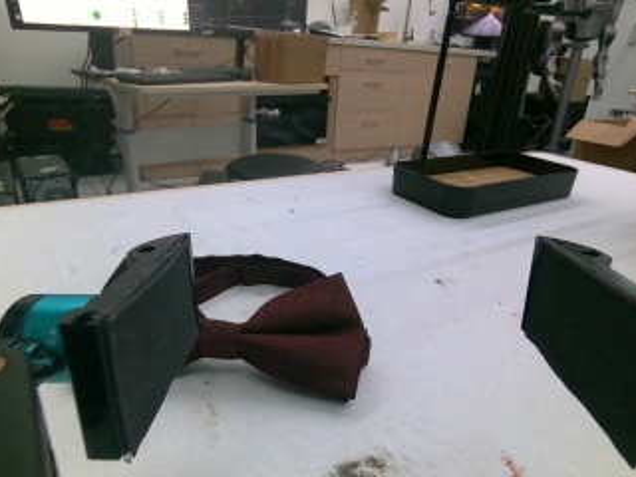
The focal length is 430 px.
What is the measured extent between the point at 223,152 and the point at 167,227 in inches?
70.32

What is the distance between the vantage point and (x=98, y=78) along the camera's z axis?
143.3 centimetres

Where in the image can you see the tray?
[485,181]

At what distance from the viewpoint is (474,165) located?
0.52 metres

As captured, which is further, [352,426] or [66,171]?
[66,171]

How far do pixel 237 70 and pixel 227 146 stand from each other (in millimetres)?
387

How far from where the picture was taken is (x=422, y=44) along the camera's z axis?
9.816ft

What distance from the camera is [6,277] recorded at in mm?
257

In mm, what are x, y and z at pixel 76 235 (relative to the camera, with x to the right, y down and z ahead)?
(-176, -2, 313)

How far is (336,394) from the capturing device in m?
0.18

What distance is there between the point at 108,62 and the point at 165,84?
40.3cm

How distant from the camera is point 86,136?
7.653ft

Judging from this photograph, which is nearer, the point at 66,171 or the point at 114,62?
the point at 66,171

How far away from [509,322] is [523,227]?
0.558 ft

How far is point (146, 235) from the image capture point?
0.32 m

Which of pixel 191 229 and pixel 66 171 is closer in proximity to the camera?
pixel 191 229

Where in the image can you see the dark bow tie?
(289, 334)

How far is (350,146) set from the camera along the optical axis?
120.83 inches

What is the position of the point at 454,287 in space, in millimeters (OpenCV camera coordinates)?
(86, 31, 274)
